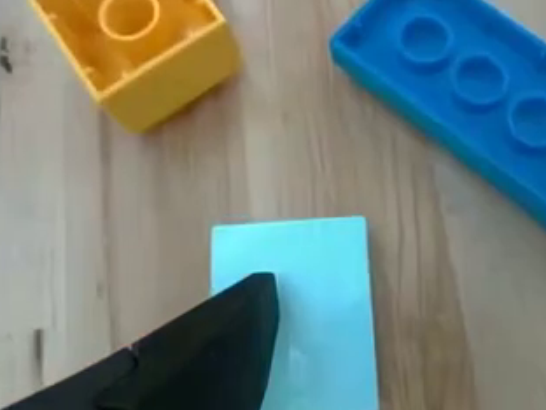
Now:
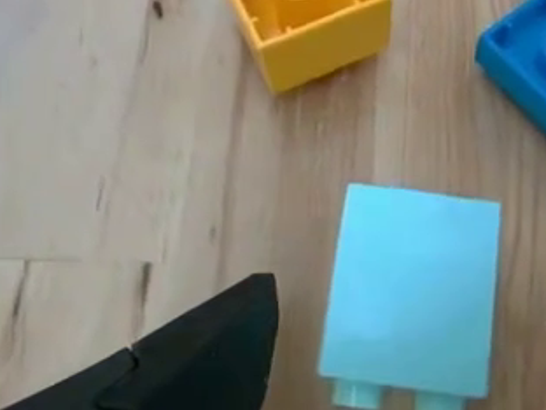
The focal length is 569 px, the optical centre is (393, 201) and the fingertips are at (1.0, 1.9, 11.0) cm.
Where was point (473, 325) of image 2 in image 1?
[355, 345]
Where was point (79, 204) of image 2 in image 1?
out of view
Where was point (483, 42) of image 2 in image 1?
[335, 47]
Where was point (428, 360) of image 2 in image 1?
[320, 386]
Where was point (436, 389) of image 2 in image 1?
out of view
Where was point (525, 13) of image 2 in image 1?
[373, 8]
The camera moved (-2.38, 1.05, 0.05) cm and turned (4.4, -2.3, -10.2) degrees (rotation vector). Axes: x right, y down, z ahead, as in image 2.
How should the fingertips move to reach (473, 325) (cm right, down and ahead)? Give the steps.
In image 1: (355, 345)
Lens distortion: small
Without the rotation = (355, 345) rotated by (-4.4, 2.3, 10.2) degrees = (348, 385)
Parallax in x = 348 − 473 = -125 px
Pixels from centre = 348 − 393 = -45 px
Depth = (focal length × move right − pixels from centre × move ahead) / parallax = (569 × (-2.38) − (-45) × 0.05) / (-125) = (-1354.22 − (-2.25)) / (-125) = -1351.97 / (-125) = 10.8 cm
Right of the camera = (x − centre x) × depth / focal length = (473 − 393) × 10.8 / 569 = 1.5 cm
Down from the camera = (y − centre y) × depth / focal length = (325 − 201) × 10.8 / 569 = 2.4 cm
Offset = (right, down, depth) − fingertips = (1.5, 2.4, 10.8) − (1.0, 1.9, 11.0) = (0.5, 0.5, -0.2) cm
If I closed now, would that point be between the fingertips? yes
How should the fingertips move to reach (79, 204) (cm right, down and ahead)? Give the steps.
In image 1: out of view, so can't triangulate
Depth ≈ 12.9 cm
Right of the camera = (x − centre x) × depth / focal length = (79 − 393) × 12.9 / 569 = -7.1 cm
Down from the camera = (y − centre y) × depth / focal length = (204 − 201) × 12.9 / 569 = 0.1 cm
Offset = (right, down, depth) − fingertips = (-7.1, 0.1, 12.9) − (1.0, 1.9, 11.0) = (-8.1, -1.8, 1.9) cm
If I closed now, would that point be between the fingertips? no
